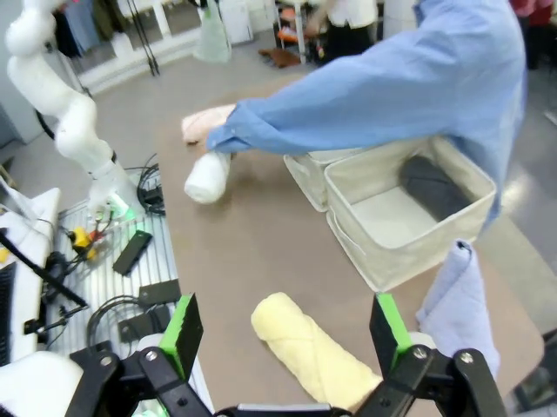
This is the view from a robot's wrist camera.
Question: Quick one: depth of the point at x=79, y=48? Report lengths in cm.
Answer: 295.4

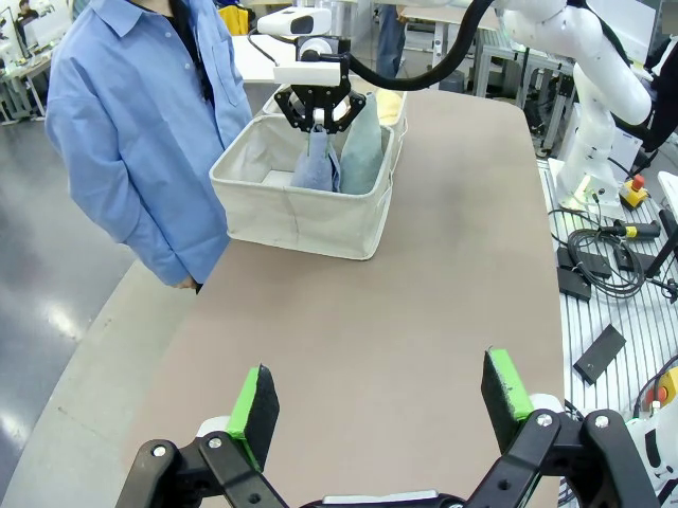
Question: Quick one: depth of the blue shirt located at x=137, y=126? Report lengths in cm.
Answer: 62.5

